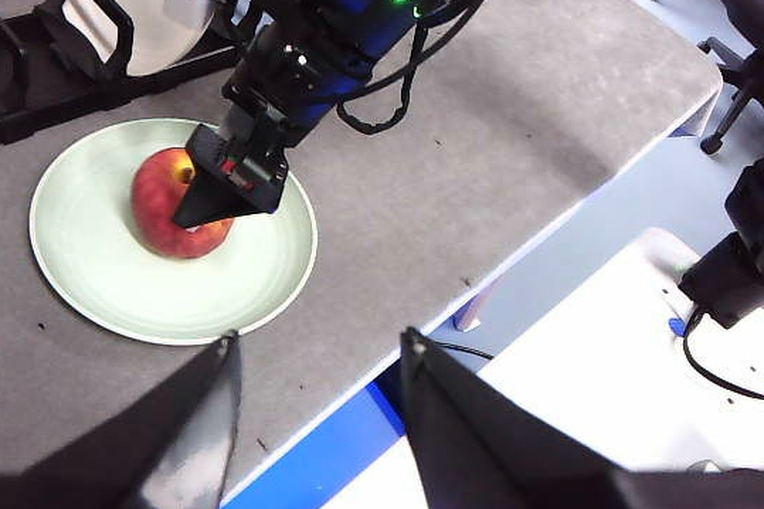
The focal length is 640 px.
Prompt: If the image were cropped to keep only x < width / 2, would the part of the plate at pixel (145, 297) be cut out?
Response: no

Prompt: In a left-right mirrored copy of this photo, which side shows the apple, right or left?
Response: right

